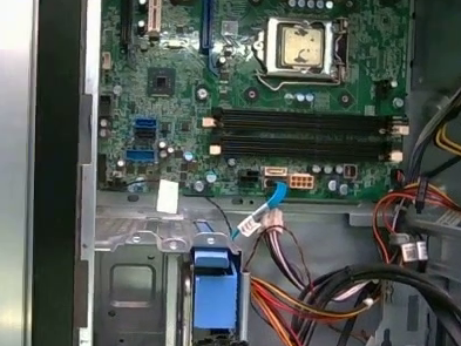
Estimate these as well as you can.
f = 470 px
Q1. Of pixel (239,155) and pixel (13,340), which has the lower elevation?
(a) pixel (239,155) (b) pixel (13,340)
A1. (b) pixel (13,340)

